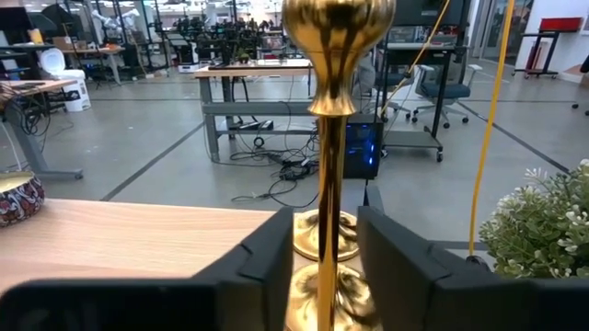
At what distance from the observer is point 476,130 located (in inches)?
130.91

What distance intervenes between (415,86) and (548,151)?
1445 mm

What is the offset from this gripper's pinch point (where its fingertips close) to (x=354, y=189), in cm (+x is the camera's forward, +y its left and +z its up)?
(214.2, -43.7, -14.8)

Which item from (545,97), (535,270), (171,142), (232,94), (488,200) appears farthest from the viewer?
(545,97)

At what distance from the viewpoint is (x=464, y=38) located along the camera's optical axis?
245.7 centimetres

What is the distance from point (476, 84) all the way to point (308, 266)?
225.62 inches

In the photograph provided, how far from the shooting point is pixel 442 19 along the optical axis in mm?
2225

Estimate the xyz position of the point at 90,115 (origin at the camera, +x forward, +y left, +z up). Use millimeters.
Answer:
(4254, 2958, 758)

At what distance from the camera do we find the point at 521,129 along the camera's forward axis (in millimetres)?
3307

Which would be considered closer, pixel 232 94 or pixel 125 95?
pixel 232 94

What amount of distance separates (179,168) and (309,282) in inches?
104.76

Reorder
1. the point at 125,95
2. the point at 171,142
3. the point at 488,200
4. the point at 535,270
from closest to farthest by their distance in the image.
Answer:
the point at 535,270 → the point at 488,200 → the point at 171,142 → the point at 125,95

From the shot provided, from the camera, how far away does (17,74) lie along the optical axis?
3533 mm

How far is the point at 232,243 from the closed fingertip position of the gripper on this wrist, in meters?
0.16

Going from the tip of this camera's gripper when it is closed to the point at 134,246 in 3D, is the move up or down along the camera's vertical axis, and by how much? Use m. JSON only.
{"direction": "down", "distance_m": 0.048}

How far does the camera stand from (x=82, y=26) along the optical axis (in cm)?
501.0

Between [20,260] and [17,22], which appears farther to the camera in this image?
[17,22]

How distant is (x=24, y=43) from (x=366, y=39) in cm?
519.9

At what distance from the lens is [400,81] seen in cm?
291.3

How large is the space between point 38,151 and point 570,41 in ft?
24.56

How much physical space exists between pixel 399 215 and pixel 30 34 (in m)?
4.93

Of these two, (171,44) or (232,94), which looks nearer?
(232,94)

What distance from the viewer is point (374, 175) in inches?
94.67

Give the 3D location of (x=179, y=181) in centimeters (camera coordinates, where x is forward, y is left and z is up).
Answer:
(242.3, 95.2, -11.2)

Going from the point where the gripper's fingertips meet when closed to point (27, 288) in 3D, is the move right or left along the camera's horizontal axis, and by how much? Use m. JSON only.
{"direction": "left", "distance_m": 0.042}

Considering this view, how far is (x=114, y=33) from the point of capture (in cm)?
527.9

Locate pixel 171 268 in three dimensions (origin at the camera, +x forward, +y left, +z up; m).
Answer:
(0.225, 0.094, -0.076)
